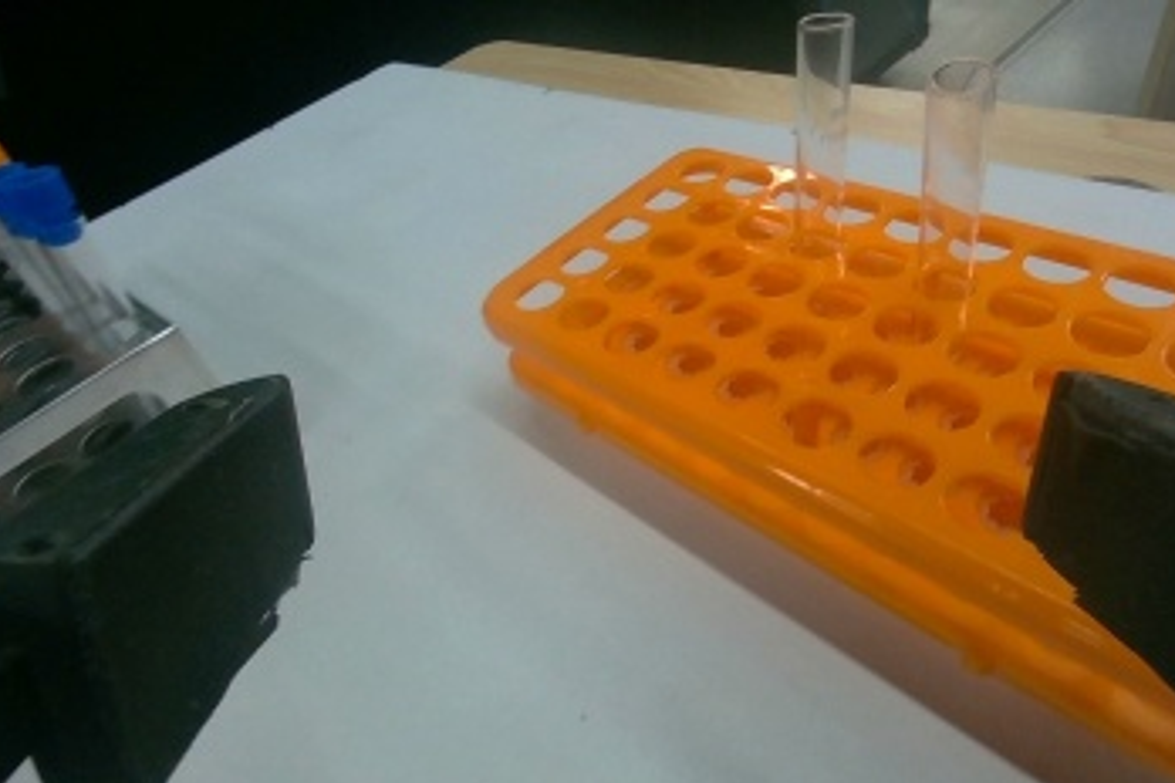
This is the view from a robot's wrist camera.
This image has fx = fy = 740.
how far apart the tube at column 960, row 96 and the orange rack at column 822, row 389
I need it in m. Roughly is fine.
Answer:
Around 0.08 m, point to point.
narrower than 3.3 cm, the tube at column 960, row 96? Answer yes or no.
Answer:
Yes.
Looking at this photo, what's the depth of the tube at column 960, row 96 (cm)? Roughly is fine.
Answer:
Approximately 17 cm.
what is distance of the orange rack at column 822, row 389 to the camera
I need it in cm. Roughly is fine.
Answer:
I'd say 20 cm.
